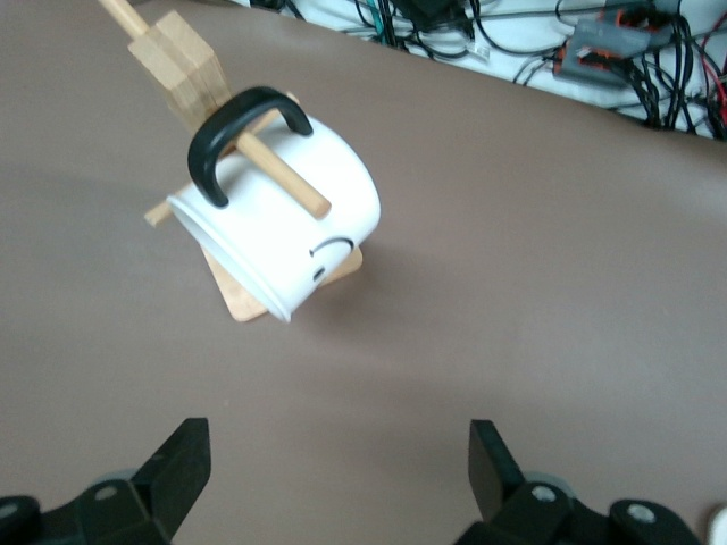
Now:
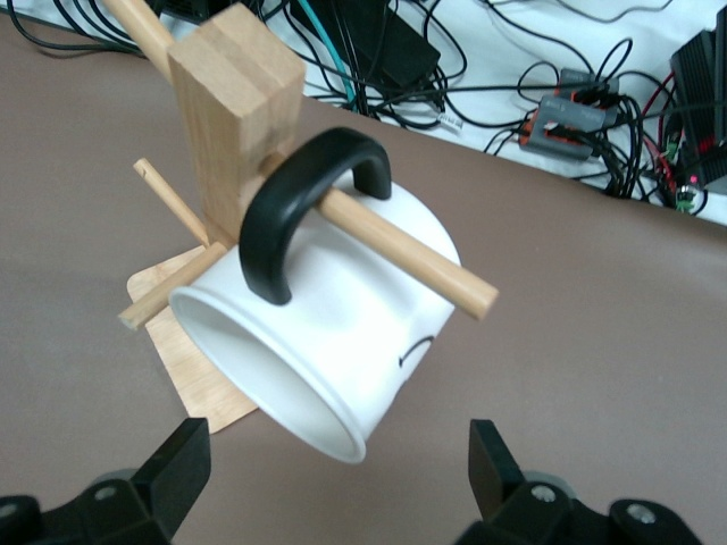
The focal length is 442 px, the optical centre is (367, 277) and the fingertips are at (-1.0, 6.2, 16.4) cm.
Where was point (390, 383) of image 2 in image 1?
[305, 269]
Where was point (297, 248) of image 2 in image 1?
[237, 168]
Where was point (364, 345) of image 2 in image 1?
[278, 238]
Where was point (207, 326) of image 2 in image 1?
[192, 225]
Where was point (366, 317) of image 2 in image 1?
[281, 218]
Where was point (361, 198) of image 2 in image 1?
[283, 134]
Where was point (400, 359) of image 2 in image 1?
[311, 251]
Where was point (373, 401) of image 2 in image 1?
[293, 283]
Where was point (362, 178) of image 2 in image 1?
[288, 121]
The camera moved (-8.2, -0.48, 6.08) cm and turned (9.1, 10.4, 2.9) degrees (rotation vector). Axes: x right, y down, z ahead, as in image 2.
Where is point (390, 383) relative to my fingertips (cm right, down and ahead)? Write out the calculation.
Match in image 1: (305, 269)
Lens distortion: small
Corrected for the turn = (305, 269) rotated by (-9.1, -10.4, -2.9) degrees = (220, 346)
Shift in x = 220 − 390 = -170 px
Pixels from centre = 220 − 367 = -147 px
Depth = (focal length × move right − pixels from centre × move ahead) ÷ shift = (442 × (-8.2) − (-147) × 6.08) ÷ (-170) = (-3624.4 − (-893.76)) ÷ (-170) = -2730.64 ÷ (-170) = 16.1 cm
Right of the camera = (x − centre x) × depth ÷ focal length = (390 − 367) × 16.1 ÷ 442 = 0.8 cm
Down from the camera = (y − centre y) × depth ÷ focal length = (383 − 277) × 16.1 ÷ 442 = 3.9 cm
From the fingertips = (right, down, depth) − fingertips = (0.8, 3.9, 16.1) − (-1.0, 6.2, 16.4) = (1.8, -2.3, -0.3) cm
Between the fingers? no
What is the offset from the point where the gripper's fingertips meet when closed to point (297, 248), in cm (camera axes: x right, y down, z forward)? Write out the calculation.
Match in image 1: (237, 168)
Lens distortion: small
Corrected for the turn = (237, 168) rotated by (-9.1, -10.4, -2.9) degrees = (145, 244)
Shift in x = 145 − 297 = -152 px
Pixels from centre = 145 − 367 = -222 px
Depth = (focal length × move right − pixels from centre × move ahead) ÷ shift = (442 × (-8.2) − (-222) × 6.08) ÷ (-152) = (-3624.4 − (-1349.76)) ÷ (-152) = -2274.64 ÷ (-152) = 15.0 cm
Right of the camera = (x − centre x) × depth ÷ focal length = (297 − 367) × 15.0 ÷ 442 = -2.4 cm
Down from the camera = (y − centre y) × depth ÷ focal length = (248 − 277) × 15.0 ÷ 442 = -1.0 cm
From the fingertips = (right, down, depth) − fingertips = (-2.4, -1.0, 15.0) − (-1.0, 6.2, 16.4) = (-1.4, -7.2, -1.4) cm
Between the fingers? no
